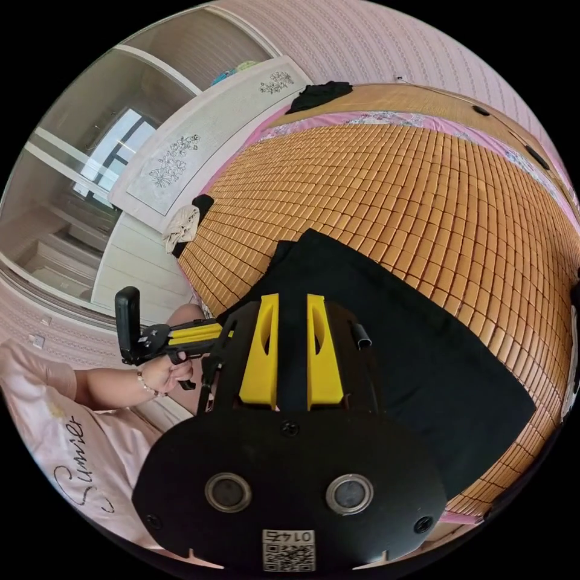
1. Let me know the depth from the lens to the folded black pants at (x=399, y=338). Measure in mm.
The distance from the camera to the folded black pants at (x=399, y=338) is 210 mm.
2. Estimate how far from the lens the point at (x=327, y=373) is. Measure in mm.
The estimated depth of the point at (x=327, y=373) from the camera is 67 mm.
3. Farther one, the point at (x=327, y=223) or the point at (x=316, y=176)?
Between the point at (x=316, y=176) and the point at (x=327, y=223), the one that lies farther from the camera is the point at (x=316, y=176).
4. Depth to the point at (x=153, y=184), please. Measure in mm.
The point at (x=153, y=184) has a depth from the camera of 786 mm.
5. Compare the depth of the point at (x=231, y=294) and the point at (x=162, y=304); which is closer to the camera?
In the comparison between the point at (x=231, y=294) and the point at (x=162, y=304), the closer to the camera is the point at (x=231, y=294).
